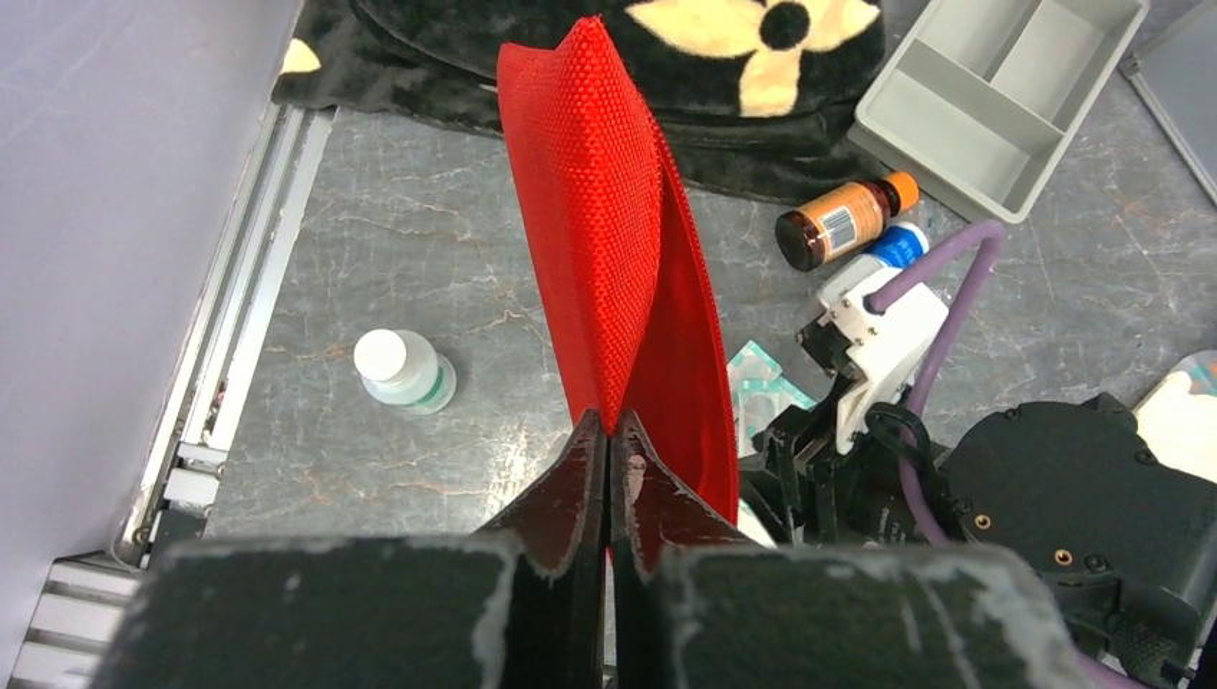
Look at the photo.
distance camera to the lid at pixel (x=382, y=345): 338 mm
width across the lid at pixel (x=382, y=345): 28 mm
